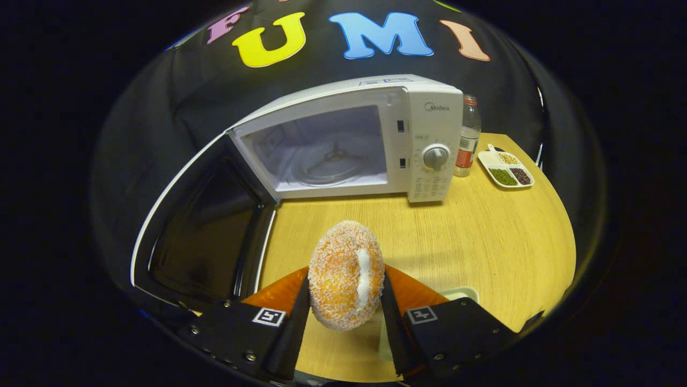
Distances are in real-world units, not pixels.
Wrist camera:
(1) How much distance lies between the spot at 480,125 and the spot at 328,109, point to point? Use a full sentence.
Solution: The segment joining the spot at 480,125 and the spot at 328,109 has a length of 0.303 meters.
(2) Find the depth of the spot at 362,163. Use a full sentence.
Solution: The camera sees the spot at 362,163 at a depth of 0.394 meters.
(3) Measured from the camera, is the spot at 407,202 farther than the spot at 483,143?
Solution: no
